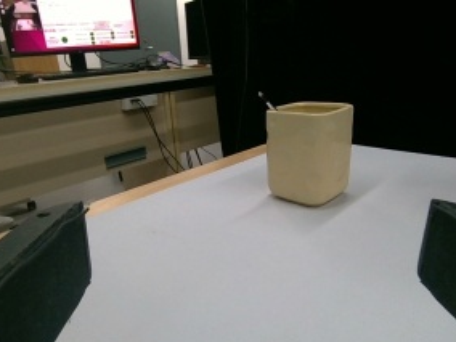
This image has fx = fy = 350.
**open gripper how much for the cup located at (309, 124)? (Unit: cm) Roughly is fine.**
10 cm.

**At what distance from the camera does the cup located at (309, 124) appear? (Unit: cm) Roughly is fine.**
37 cm.

